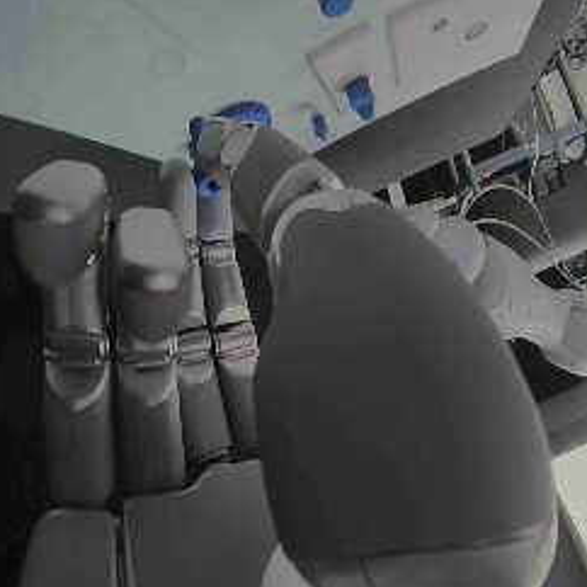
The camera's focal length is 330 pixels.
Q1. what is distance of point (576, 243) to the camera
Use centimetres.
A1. 119.5 cm from the camera.

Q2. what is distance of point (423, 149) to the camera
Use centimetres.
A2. 55.1 cm from the camera.

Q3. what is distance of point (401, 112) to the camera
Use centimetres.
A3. 37.7 cm from the camera.

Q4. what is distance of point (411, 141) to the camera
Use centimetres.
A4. 49.3 cm from the camera.

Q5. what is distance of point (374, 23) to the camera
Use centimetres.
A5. 20.2 cm from the camera.

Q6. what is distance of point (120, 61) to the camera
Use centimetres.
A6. 15.3 cm from the camera.

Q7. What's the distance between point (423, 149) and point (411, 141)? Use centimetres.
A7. approx 7.5 cm

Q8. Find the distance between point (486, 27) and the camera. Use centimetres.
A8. 22.8 cm or so.

